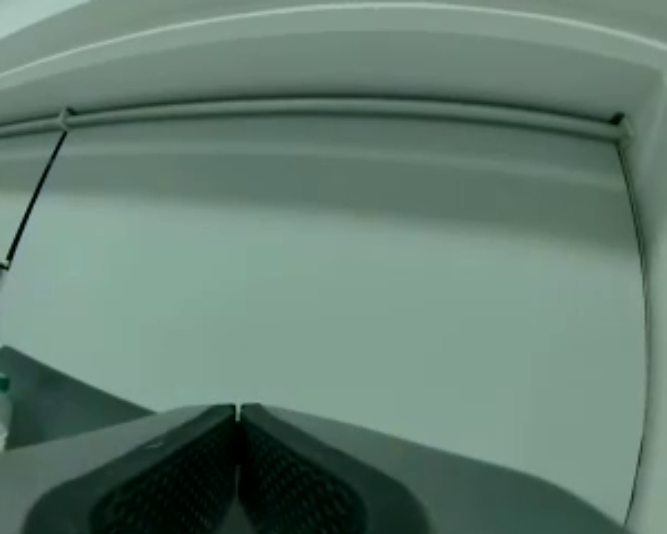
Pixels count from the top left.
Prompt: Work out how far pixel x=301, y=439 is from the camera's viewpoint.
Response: It's 8.9 cm away.

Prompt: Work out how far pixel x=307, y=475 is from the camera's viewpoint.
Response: It's 7.9 cm away.

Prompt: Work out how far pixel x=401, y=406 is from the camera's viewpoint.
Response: It's 62.8 cm away.

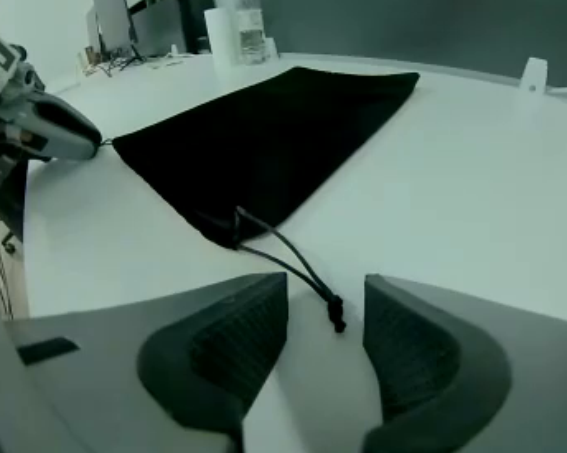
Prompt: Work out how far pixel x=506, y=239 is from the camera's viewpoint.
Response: It's 12.0 cm away.

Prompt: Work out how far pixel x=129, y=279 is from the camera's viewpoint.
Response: It's 15.7 cm away.

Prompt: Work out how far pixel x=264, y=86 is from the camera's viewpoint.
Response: It's 35.8 cm away.

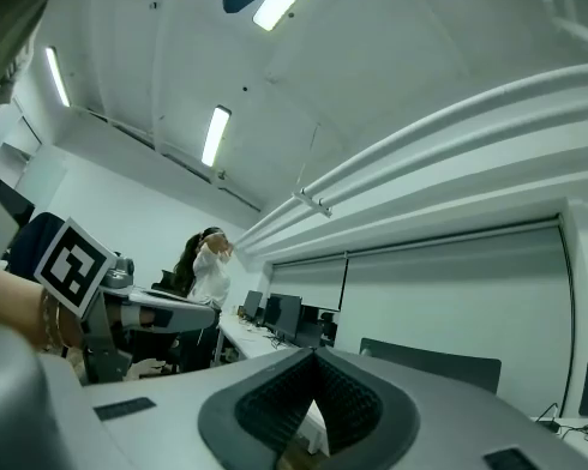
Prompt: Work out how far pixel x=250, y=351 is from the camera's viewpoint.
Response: It's 108.7 cm away.

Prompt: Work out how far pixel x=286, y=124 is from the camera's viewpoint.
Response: It's 233.9 cm away.

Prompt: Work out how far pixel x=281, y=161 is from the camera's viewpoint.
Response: It's 296.7 cm away.

